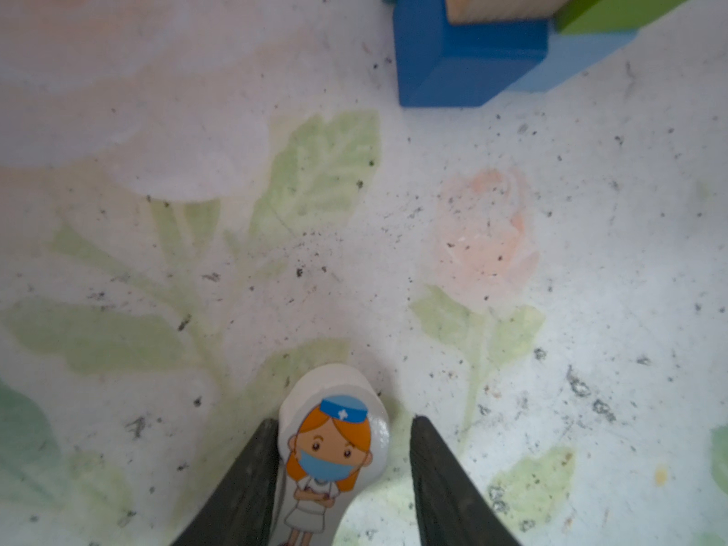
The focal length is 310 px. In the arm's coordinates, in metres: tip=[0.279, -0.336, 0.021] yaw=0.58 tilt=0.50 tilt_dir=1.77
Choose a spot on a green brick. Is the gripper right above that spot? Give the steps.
Green brick: pixel (581, 21)
Going straight down, the gripper lands at: (344, 440)
Gap right in the picture ≈ 0.053 m
Gap up in the picture ≈ 0.105 m
Picture right, in the arm's axes = (cos(yaw), sin(yaw)) = (cos(0.58), sin(0.58)) = (0.836, 0.548)
Picture up, in the arm's axes = (-sin(yaw), cos(yaw)) = (-0.548, 0.836)
Move = gap right × picture right + gap up × picture up = 0.053 × (0.836, 0.548) + 0.105 × (-0.548, 0.836) = (-0.013, 0.117) m
New position = tip + move = (0.279, -0.336) + (-0.013, 0.117) = (0.266, -0.219) m
Length of the move = √((-0.013)² + 0.117²) = 0.118 m
Lined up (within 0.02 m)? 0.118 ≥ 0.02, so no
